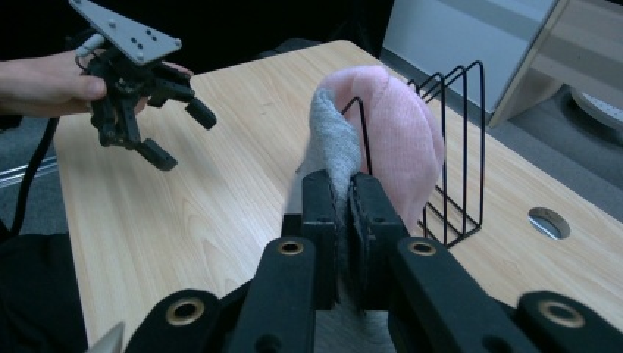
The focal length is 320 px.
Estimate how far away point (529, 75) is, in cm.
134.1
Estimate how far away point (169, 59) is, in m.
1.427
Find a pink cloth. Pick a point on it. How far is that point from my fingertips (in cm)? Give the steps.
Where the fingertips would meet: pixel (336, 200), depth ≈ 11.2 cm
Pink cloth: pixel (407, 150), depth ≈ 26.1 cm
Ahead = object depth − fingertip depth = 26.1 − 11.2 = 14.9 cm
Right of the fingertips ≈ 7.1 cm
Down from the fingertips ≈ -3.0 cm
Straight-line distance = √(ahead² + right² + down²) = √(14.9² + 7.1² + (-3.0)²) = 16.8 cm
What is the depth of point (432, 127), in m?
0.260
